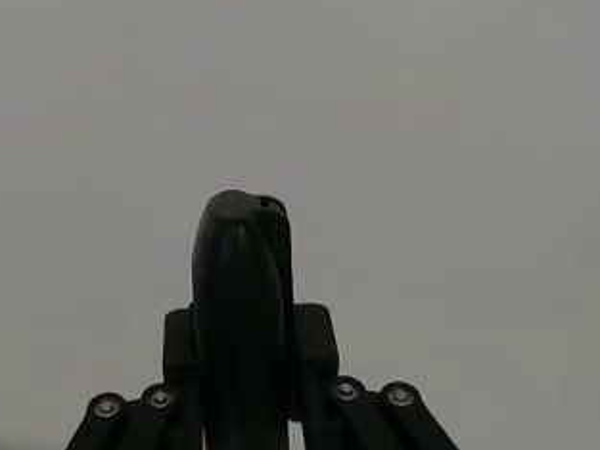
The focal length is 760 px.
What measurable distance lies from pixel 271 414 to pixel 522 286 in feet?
1.149

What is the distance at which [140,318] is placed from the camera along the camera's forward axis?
552 mm

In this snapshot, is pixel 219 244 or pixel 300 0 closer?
pixel 219 244

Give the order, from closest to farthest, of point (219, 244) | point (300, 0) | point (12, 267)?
point (219, 244)
point (300, 0)
point (12, 267)

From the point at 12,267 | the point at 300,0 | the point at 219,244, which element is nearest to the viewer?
the point at 219,244

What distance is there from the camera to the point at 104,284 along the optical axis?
54.8 cm

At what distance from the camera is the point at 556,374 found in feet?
1.625

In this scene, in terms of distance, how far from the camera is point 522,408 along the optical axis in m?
0.509

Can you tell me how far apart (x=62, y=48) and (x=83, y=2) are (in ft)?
0.118

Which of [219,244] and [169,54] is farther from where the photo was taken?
[169,54]

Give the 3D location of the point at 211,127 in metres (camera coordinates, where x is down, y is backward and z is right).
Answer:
(-0.064, -0.487, -0.058)

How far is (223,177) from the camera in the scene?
49.7 centimetres

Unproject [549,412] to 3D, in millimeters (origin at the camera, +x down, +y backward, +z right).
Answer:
(119, -506, 157)

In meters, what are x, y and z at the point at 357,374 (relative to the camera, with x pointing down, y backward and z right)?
(0.101, -0.526, 0.037)

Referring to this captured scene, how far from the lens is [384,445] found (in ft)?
0.465

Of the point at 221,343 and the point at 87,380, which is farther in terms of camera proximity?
the point at 87,380

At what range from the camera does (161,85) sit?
48.4 centimetres

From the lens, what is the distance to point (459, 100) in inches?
17.65

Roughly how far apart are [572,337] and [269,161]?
21.5cm

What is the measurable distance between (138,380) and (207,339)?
43.9 cm

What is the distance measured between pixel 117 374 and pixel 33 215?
138 mm

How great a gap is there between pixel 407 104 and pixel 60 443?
395mm

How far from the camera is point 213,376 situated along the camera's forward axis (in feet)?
0.512
